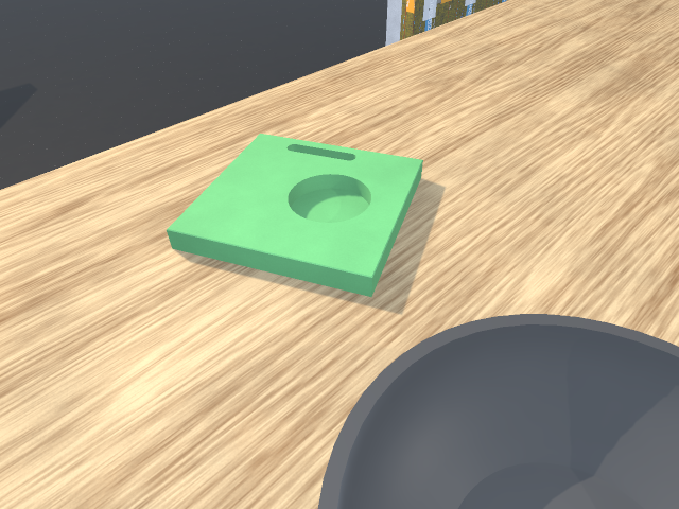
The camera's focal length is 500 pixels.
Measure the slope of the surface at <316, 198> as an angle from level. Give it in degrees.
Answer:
0 deg
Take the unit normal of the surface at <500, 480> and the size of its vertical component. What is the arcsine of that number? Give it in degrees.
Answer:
90 deg
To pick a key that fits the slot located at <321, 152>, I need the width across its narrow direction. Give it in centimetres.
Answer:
1 centimetre
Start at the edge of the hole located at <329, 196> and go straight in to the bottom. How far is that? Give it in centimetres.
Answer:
1 centimetre
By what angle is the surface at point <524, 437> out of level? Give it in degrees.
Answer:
26 deg
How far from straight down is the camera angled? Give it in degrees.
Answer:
48 deg
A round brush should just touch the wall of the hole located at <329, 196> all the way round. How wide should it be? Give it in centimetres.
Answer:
5 centimetres
